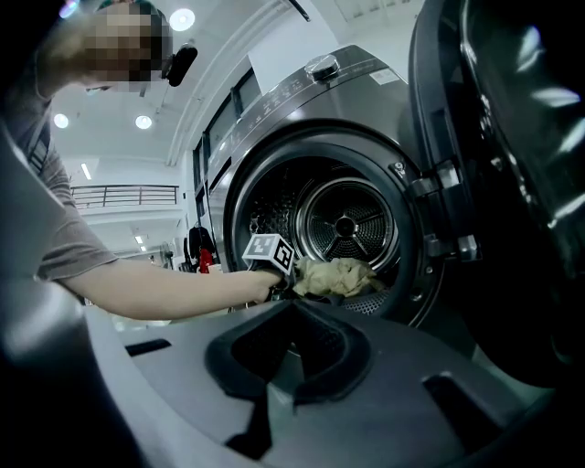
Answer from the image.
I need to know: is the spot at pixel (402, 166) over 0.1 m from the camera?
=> yes
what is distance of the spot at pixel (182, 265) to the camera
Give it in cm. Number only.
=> 320.0
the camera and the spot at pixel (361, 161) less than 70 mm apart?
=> no
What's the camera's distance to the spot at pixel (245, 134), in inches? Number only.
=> 11.1
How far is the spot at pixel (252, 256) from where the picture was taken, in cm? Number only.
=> 26.0
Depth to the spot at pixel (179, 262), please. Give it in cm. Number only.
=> 326.1
